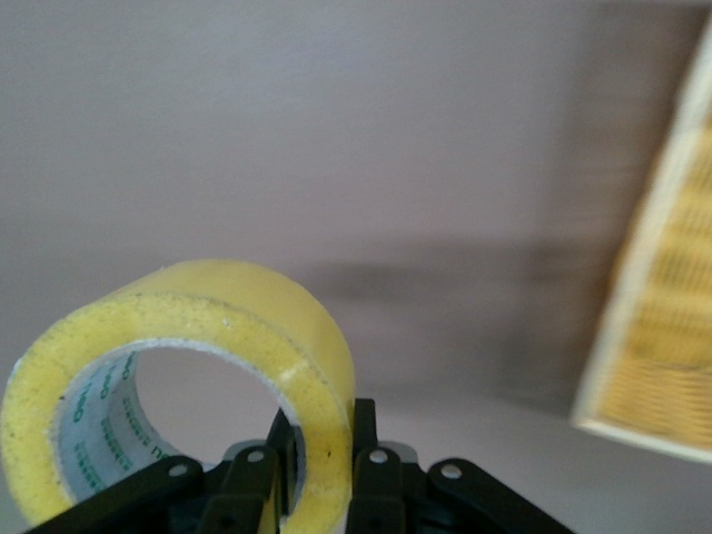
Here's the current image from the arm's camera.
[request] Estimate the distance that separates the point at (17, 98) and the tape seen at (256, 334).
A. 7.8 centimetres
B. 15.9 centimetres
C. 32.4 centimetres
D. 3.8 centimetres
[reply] C. 32.4 centimetres
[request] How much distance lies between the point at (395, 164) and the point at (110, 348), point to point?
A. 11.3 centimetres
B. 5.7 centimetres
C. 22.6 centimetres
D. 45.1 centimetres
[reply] C. 22.6 centimetres
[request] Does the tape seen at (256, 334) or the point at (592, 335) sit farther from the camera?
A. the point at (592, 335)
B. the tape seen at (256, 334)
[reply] A. the point at (592, 335)
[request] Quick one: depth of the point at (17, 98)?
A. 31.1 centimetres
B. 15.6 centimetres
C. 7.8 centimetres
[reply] A. 31.1 centimetres
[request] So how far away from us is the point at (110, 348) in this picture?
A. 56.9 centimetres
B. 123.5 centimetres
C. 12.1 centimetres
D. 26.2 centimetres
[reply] C. 12.1 centimetres
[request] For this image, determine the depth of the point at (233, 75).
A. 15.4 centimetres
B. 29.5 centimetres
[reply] B. 29.5 centimetres
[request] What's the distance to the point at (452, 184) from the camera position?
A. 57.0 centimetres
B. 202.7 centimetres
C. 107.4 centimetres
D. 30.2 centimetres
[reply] D. 30.2 centimetres
